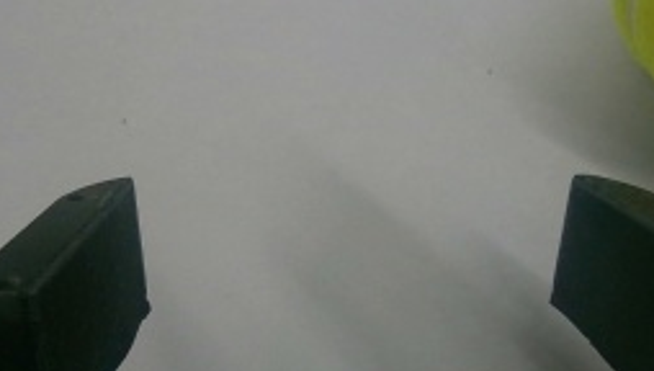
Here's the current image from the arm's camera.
What is the depth value of point [289, 284] in centimetres?
13.7 centimeters
What is the depth value of point [498, 292] in centimetres?
12.2 centimeters
What is the depth value of point [487, 246] in centimetres?
12.8 centimeters
